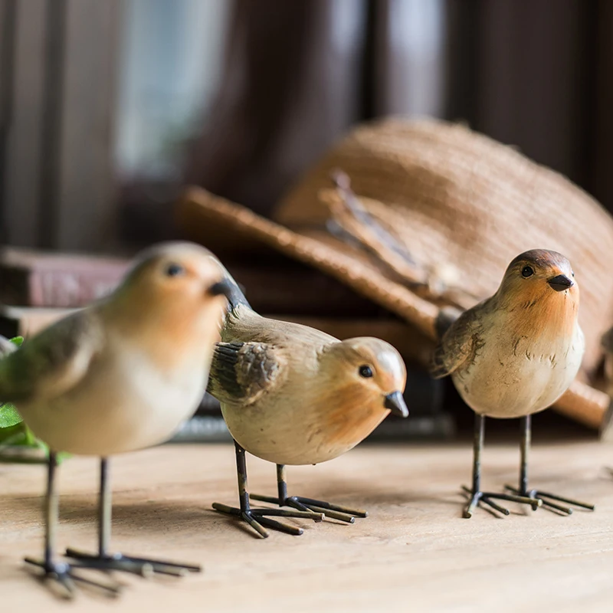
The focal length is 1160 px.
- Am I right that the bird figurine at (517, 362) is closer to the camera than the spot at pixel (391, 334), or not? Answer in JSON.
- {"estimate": true}
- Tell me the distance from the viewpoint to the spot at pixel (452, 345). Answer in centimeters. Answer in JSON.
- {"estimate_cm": 57.1}
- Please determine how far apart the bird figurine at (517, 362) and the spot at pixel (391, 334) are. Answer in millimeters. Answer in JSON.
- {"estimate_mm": 251}
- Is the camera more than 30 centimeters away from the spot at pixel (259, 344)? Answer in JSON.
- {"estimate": true}
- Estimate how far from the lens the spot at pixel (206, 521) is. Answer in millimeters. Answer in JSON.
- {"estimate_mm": 554}
